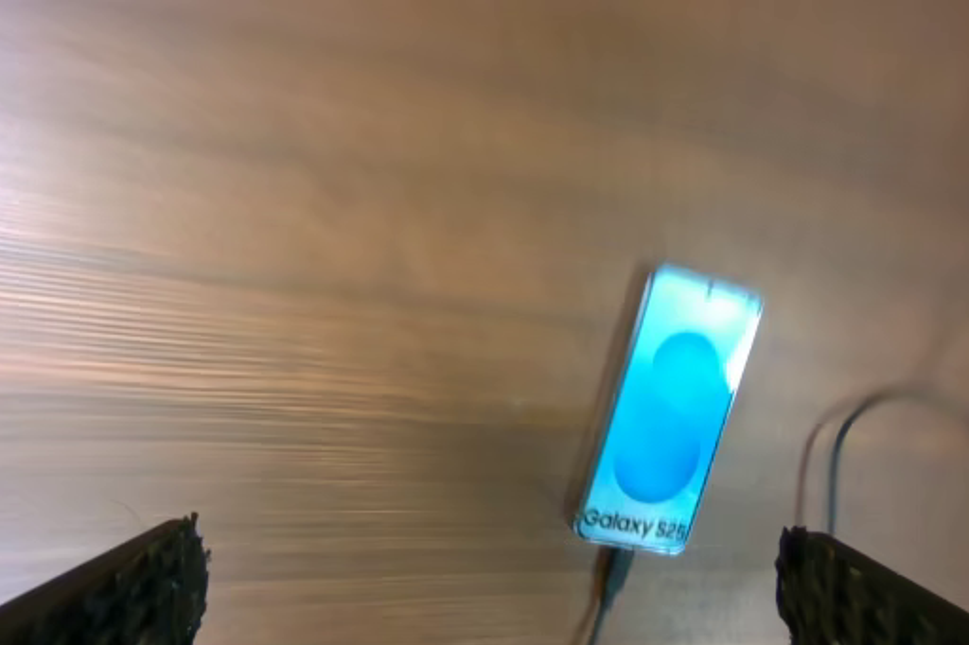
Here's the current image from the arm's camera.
is the phone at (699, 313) left of the jaws -> No
Along the approach direction, how far is the phone past the fingertips? -> 8.8 inches.
